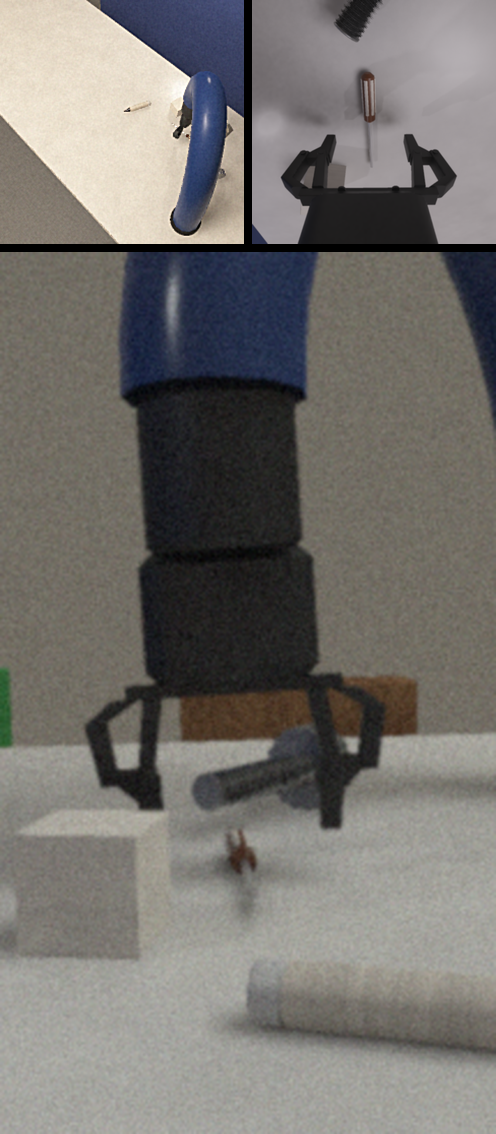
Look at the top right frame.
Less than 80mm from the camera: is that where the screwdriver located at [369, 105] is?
no
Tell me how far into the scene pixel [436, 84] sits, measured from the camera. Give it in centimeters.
approx. 16.7cm
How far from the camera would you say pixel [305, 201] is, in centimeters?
approx. 11.7cm
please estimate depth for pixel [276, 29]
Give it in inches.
approx. 5.3in
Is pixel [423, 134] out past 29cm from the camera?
no
